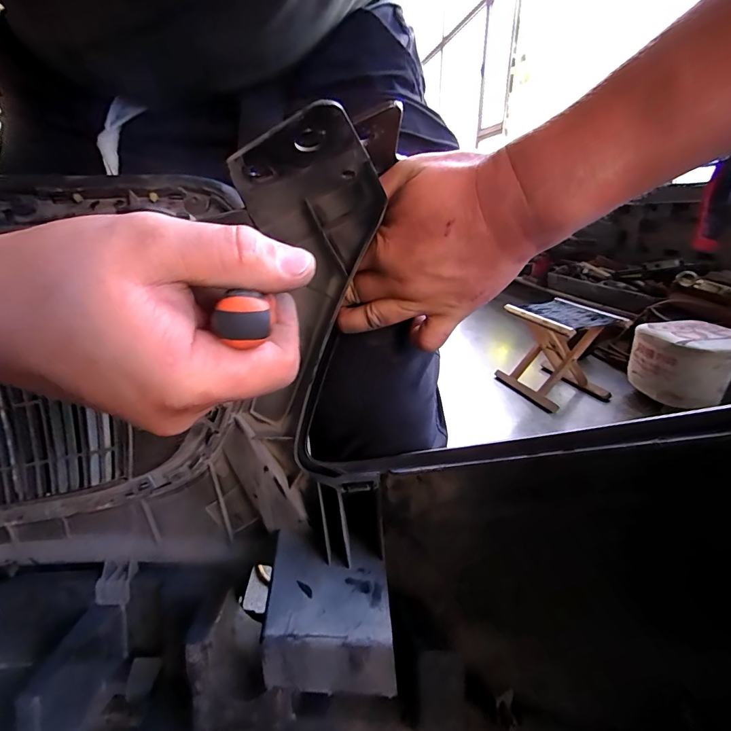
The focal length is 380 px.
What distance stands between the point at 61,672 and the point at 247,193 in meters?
0.447

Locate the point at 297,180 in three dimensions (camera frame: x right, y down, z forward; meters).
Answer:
(-0.040, -0.108, 0.221)

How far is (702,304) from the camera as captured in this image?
1.425 meters

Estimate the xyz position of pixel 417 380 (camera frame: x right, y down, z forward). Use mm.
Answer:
(43, 12, 314)

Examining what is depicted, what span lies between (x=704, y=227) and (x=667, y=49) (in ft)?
7.005

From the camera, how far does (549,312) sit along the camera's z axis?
1.406 meters

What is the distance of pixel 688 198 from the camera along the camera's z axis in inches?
74.03

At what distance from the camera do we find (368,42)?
0.293 m

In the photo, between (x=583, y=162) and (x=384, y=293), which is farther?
(x=384, y=293)

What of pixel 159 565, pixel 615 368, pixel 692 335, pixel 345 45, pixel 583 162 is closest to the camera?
pixel 583 162

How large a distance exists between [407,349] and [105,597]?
1.409ft

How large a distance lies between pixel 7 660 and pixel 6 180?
50.0cm

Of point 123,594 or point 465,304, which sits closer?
point 465,304

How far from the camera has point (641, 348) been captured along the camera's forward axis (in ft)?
4.266

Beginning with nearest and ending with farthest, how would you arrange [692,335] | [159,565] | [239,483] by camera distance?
1. [239,483]
2. [159,565]
3. [692,335]

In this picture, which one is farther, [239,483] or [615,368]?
[615,368]

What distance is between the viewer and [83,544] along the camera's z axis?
0.449m

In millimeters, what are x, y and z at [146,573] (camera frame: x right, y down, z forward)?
(-246, 233, 425)

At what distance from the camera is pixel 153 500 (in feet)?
1.422

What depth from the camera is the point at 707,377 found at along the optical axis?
1.095 metres

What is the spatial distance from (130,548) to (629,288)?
7.205 ft

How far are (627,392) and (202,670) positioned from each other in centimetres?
166.7

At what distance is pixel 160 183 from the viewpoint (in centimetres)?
26.7
